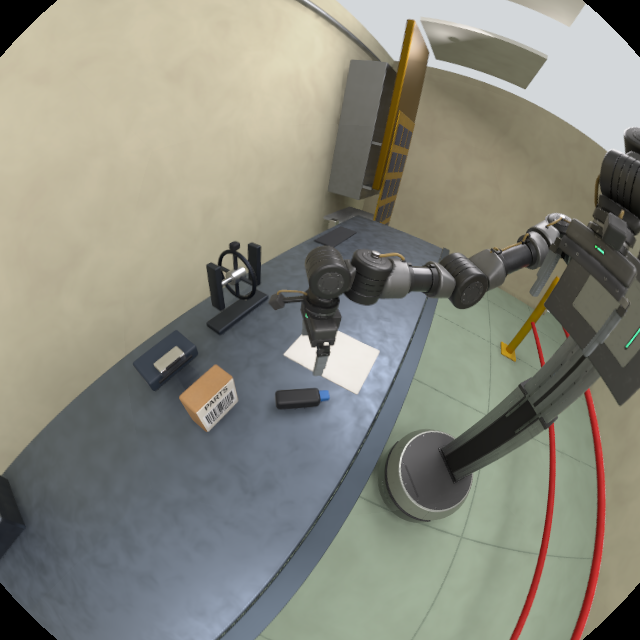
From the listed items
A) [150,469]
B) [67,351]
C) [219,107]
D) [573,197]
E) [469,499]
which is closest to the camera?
[150,469]

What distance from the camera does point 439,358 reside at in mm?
2011

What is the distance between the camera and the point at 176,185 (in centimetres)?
113.4

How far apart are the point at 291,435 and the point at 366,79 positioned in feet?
9.52

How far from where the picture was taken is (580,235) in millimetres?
171

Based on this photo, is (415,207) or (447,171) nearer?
(447,171)

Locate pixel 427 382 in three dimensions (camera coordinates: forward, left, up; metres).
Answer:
(1.800, -0.847, -0.492)

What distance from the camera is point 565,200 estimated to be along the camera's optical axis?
2.02 m

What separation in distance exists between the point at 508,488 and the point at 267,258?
9.359 feet

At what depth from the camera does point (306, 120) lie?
5.642 ft

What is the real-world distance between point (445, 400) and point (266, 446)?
158.1cm

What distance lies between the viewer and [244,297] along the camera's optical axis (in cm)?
86.2

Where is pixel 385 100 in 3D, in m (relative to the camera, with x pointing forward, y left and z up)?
(1.780, -0.666, 2.232)

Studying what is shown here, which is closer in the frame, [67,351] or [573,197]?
[67,351]

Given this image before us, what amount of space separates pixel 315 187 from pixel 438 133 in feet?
7.15

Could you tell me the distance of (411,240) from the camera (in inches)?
72.77

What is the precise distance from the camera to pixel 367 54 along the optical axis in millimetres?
1687

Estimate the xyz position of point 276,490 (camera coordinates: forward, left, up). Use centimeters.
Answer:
(50.9, 10.7, -42.0)

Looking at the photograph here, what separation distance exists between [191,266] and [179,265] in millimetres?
108

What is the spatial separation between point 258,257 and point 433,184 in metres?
3.49

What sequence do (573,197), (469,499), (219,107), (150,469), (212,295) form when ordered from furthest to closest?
1. (573,197)
2. (469,499)
3. (219,107)
4. (212,295)
5. (150,469)

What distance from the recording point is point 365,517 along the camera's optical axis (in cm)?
104.0

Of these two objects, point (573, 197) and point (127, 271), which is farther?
point (573, 197)
